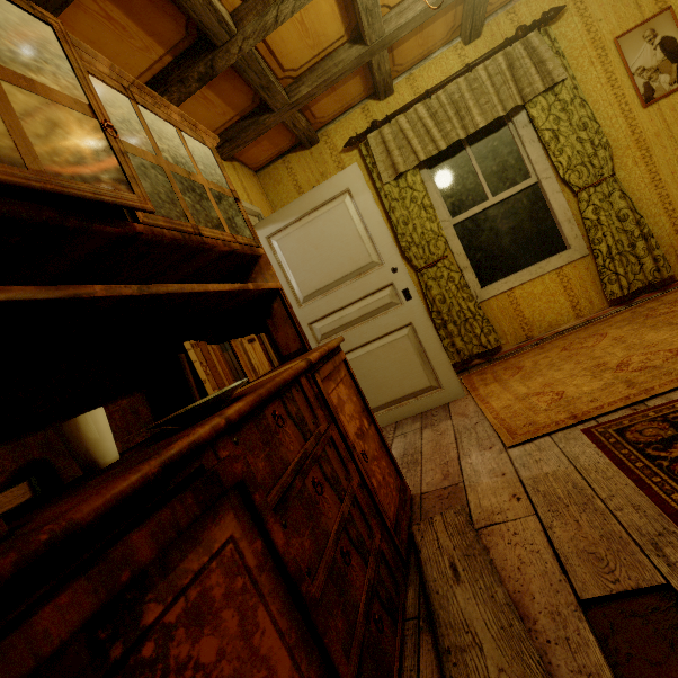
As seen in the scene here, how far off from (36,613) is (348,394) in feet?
4.62

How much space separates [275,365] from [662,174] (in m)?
3.72

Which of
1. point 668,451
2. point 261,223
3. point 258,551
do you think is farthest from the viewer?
point 261,223

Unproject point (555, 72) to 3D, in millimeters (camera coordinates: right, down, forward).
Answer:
(1826, -2248, 3071)

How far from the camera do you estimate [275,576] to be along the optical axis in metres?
0.66

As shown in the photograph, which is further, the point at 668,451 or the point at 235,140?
the point at 235,140

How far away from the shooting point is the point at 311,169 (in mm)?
3825

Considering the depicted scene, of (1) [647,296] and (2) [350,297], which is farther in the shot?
(1) [647,296]

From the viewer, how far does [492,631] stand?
1035 mm

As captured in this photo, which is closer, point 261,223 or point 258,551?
point 258,551

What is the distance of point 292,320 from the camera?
1.91 metres

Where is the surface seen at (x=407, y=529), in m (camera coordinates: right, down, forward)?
(0.30, 0.86, 1.63)

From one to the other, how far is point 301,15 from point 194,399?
8.40 ft

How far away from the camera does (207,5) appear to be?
1.87 metres

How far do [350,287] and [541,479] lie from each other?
1.95m

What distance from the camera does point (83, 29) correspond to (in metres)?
1.81

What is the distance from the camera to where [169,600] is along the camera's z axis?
0.50 m

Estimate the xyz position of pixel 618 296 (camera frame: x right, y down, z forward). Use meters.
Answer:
(2.51, -0.38, 3.27)

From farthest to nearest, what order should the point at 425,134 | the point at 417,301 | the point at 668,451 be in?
the point at 425,134 > the point at 417,301 > the point at 668,451

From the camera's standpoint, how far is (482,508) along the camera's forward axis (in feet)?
5.32

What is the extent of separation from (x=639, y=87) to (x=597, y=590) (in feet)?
12.9

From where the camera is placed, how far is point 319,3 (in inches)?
91.2

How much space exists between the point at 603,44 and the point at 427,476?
153 inches
